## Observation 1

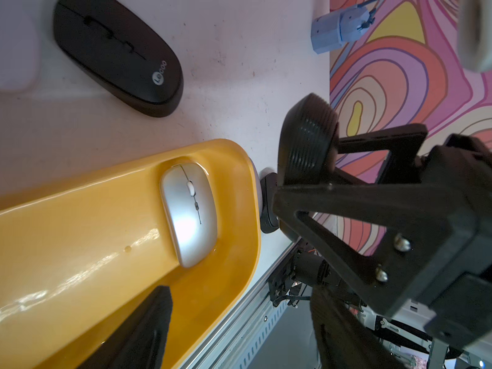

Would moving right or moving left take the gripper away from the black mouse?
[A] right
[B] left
A
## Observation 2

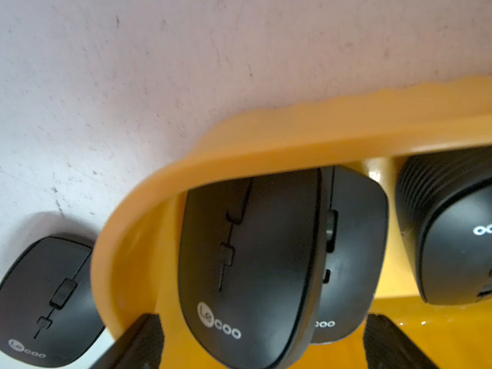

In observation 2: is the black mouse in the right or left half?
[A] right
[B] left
B
